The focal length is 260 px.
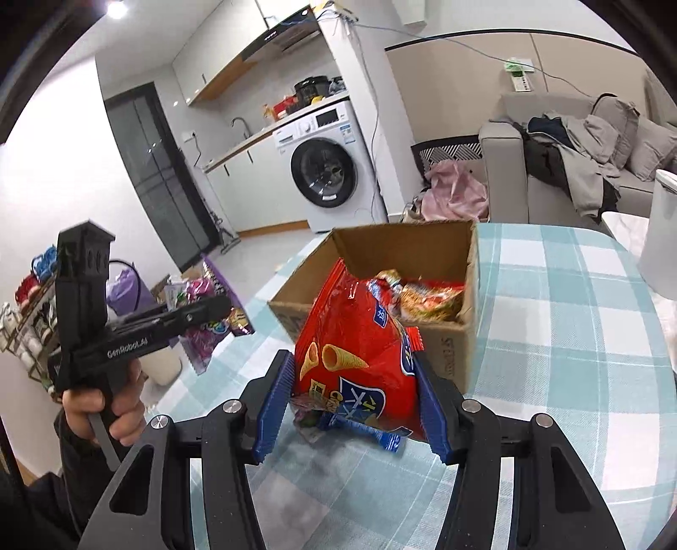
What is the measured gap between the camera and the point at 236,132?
8.368ft

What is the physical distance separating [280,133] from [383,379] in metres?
2.259

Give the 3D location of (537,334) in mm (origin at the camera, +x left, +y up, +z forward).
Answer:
(-245, -55, 272)

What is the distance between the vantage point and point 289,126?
1.743 m

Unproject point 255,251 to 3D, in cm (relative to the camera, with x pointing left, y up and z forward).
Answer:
(99.2, 42.9, 258.4)

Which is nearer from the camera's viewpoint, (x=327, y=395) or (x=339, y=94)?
(x=327, y=395)

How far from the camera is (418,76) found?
1.544 metres

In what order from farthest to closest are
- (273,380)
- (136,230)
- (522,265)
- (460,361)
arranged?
(136,230) > (522,265) > (460,361) > (273,380)

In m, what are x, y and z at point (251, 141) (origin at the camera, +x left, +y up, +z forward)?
(0.941, 1.436, 2.048)

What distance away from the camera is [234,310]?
8.24 inches

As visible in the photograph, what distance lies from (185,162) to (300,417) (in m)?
3.296

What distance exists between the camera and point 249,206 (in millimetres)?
2639

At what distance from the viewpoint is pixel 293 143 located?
183.3 centimetres

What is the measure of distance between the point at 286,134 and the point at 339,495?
2242 mm

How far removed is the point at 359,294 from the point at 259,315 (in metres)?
0.452

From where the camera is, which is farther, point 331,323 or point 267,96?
point 267,96

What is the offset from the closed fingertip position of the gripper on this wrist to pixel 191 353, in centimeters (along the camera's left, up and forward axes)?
(14.1, -1.8, 6.4)

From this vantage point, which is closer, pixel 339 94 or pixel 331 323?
pixel 331 323

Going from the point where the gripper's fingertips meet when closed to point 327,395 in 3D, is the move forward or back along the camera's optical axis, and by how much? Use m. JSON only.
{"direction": "back", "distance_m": 0.028}

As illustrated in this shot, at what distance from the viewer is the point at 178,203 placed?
7.993ft

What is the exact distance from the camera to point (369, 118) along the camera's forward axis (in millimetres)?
1552

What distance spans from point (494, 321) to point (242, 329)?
1.021ft

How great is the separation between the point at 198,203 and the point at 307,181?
5.360ft

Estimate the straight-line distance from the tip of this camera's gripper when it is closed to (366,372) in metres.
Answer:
0.032

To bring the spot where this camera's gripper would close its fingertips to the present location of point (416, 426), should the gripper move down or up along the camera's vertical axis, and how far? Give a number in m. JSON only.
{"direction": "down", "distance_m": 0.021}

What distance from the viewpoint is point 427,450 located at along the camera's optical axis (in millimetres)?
220

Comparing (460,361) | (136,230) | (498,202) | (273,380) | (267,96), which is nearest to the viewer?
(273,380)
